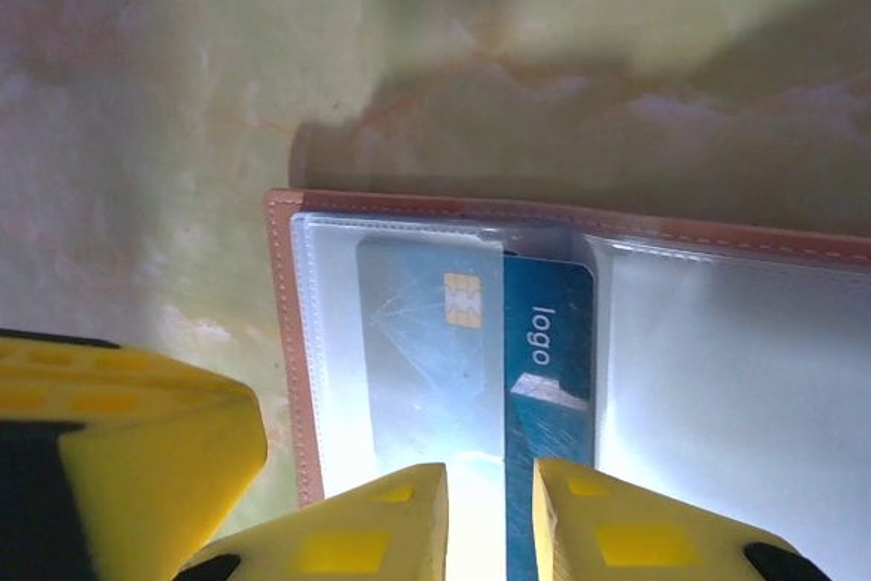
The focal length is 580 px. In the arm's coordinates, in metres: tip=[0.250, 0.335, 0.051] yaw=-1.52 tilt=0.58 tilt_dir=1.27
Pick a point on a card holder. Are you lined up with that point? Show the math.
Card holder: at (775, 387)
Where the gripper would land: (550, 426)
Gap right in the picture ≈ 0.037 m
Gap up in the picture ≈ 0.016 m
Picture right, in the arm's axes = (cos(yaw), sin(yaw)) = (cos(-1.52), sin(-1.52)) = (0.051, -0.999)
Picture up, in the arm's axes = (-sin(yaw), cos(yaw)) = (0.999, 0.051)
Move = gap right × picture right + gap up × picture up = 0.037 × (0.051, -0.999) + 0.016 × (0.999, 0.051) = (0.018, -0.036) m
New position = tip + move = (0.250, 0.335) + (0.018, -0.036) = (0.268, 0.299) m
Distance to move = √(0.018² + (-0.036)²) = 0.040 m
Lined up (within 0.02 m)? 0.040 ≥ 0.02, so no
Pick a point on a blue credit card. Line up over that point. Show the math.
Blue credit card: at (550, 294)
Where the gripper would land: (550, 426)
Gap right in the picture ≈ -0.001 m
Gap up in the picture ≈ 0.026 m
Picture right, in the arm's axes = (cos(yaw), sin(yaw)) = (cos(-1.52), sin(-1.52)) = (0.051, -0.999)
Picture up, in the arm's axes = (-sin(yaw), cos(yaw)) = (0.999, 0.051)
Move = gap right × picture right + gap up × picture up = -0.001 × (0.051, -0.999) + 0.026 × (0.999, 0.051) = (0.026, 0.002) m
New position = tip + move = (0.250, 0.335) + (0.026, 0.002) = (0.276, 0.337) m
Distance to move = √(0.026² + 0.002²) = 0.026 m
Lined up before the move (within 0.02 m)? 0.026 ≥ 0.02, so no
